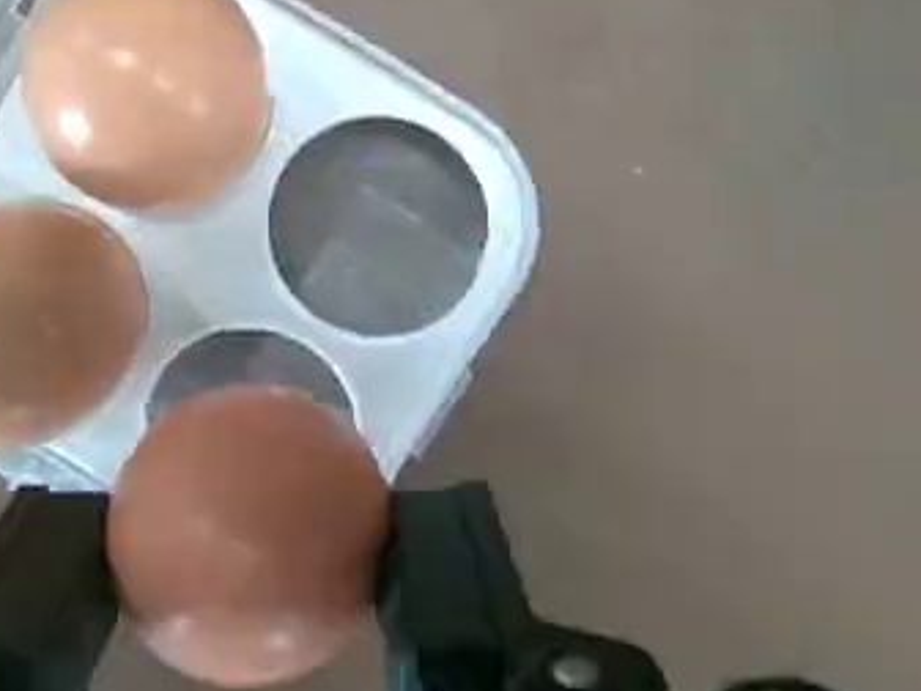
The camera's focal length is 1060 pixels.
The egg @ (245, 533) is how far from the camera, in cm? 12 cm
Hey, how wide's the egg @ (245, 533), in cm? 3 cm
